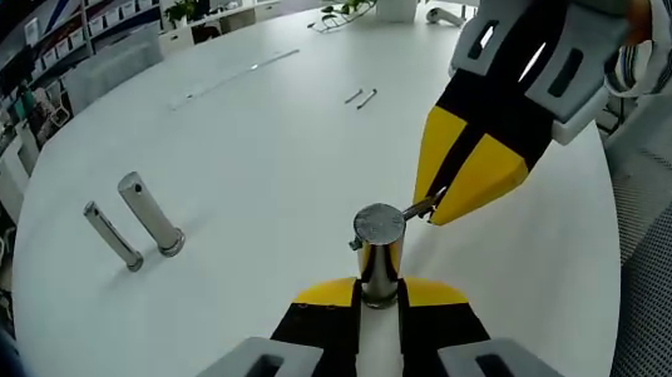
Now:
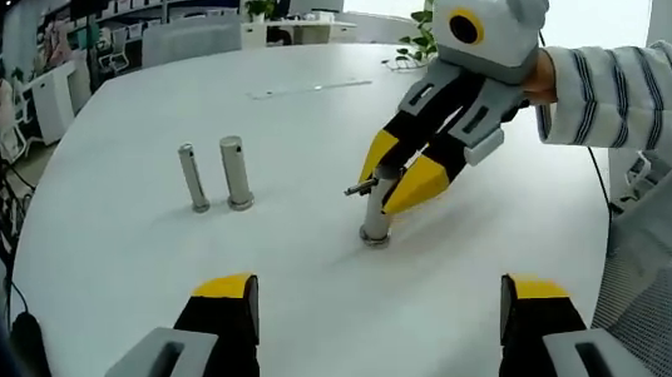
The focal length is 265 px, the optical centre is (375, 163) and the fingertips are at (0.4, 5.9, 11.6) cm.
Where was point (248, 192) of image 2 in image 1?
[174, 230]
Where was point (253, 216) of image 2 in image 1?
[187, 258]
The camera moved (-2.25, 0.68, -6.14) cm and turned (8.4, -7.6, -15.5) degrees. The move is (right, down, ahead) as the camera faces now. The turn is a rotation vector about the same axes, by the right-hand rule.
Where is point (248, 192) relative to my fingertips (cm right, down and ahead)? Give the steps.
In image 1: (174, 230)
Lens distortion: too large to triangulate
Depth by eye ≈ 21.9 cm
Right of the camera ≈ -11.5 cm
Down from the camera ≈ 2.7 cm
Offset = (right, down, depth) − fingertips = (-11.5, 2.7, 21.9) − (0.4, 5.9, 11.6) = (-11.9, -3.2, 10.3) cm
Between the fingers? no
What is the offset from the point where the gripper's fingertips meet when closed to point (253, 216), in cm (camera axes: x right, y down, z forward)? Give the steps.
In image 1: (187, 258)
Lens distortion: too large to triangulate
Depth by eye ≈ 21.4 cm
Right of the camera ≈ -10.7 cm
Down from the camera ≈ 4.7 cm
Offset = (right, down, depth) − fingertips = (-10.7, 4.7, 21.4) − (0.4, 5.9, 11.6) = (-11.1, -1.2, 9.8) cm
Between the fingers? no
